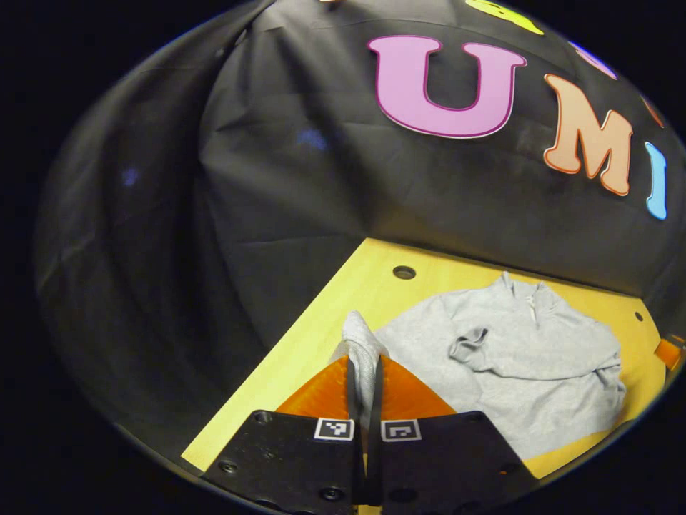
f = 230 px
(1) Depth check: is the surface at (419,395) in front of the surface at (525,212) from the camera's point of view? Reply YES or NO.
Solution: YES.
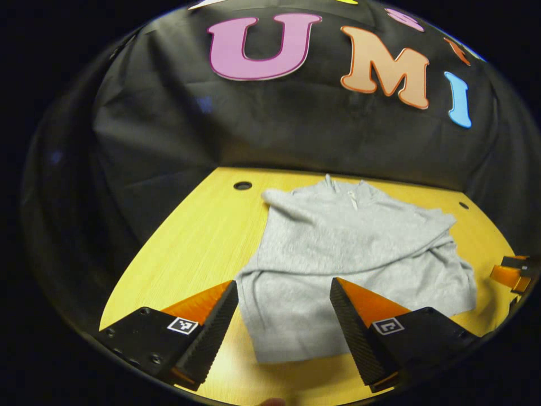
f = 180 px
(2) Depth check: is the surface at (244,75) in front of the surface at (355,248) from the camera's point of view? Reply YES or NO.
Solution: NO.
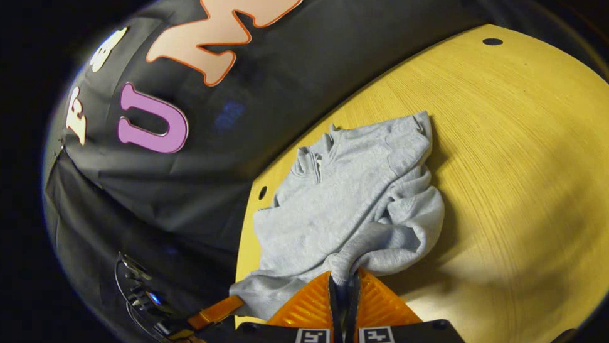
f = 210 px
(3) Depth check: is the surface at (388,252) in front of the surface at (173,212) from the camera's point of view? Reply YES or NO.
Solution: YES.
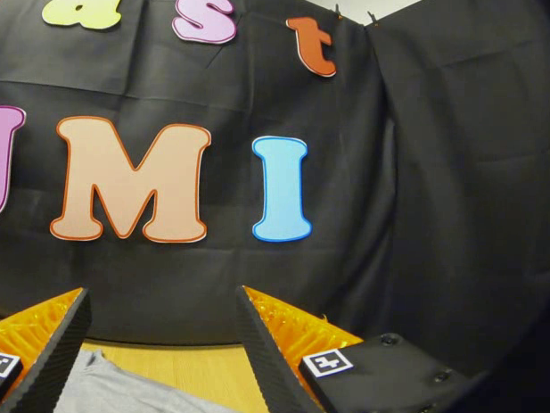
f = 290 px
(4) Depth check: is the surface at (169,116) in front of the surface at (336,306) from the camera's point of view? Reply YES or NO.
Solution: YES.
